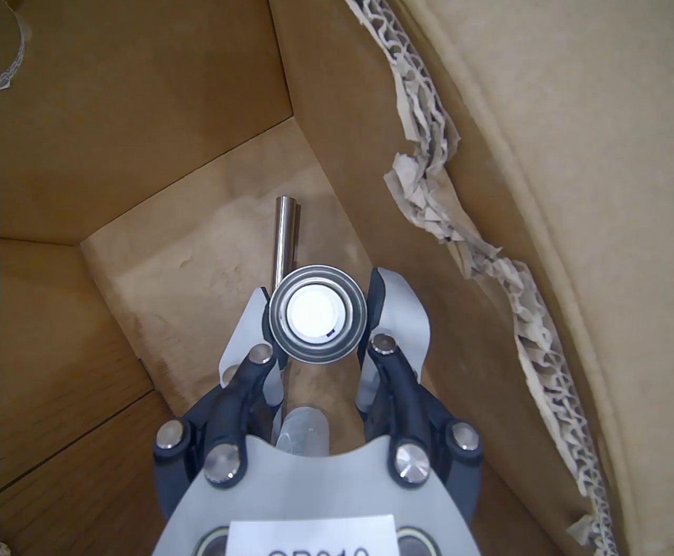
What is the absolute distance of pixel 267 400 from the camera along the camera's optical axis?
88 mm

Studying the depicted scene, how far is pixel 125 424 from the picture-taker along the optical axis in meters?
0.183

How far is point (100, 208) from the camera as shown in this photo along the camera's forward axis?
0.184 metres

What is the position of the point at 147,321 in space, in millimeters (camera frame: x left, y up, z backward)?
(158, -35, -219)

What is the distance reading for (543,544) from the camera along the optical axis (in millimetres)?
120

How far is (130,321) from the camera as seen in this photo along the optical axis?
0.714 ft

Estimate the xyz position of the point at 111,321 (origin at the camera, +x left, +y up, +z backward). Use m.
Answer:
(0.182, -0.034, -0.209)

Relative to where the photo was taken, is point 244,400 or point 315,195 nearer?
point 244,400

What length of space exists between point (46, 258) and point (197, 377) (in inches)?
5.75

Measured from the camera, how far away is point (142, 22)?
3.41 inches

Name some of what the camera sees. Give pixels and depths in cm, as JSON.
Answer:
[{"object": "steel rod", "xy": [284, 236], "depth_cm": 20.0}, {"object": "spray can", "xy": [316, 314], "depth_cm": 9.7}]

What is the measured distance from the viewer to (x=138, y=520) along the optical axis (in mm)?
157

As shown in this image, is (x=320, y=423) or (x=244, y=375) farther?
(x=320, y=423)

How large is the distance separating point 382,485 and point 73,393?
8.14 inches

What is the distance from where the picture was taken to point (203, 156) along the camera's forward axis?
193mm

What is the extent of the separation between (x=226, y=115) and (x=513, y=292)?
190 mm

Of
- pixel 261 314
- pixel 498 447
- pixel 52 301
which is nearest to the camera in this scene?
pixel 261 314

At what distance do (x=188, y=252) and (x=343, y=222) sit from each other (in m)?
0.134
